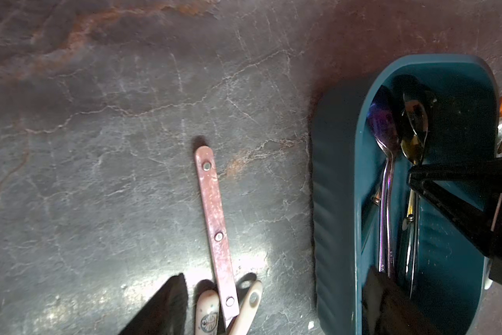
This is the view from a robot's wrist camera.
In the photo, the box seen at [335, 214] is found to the right of the gripper.
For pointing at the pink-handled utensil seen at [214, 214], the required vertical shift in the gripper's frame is down.
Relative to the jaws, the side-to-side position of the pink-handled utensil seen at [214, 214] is 0.04 m to the left.
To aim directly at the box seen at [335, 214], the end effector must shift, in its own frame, down.
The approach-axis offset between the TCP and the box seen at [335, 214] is 0.08 m.
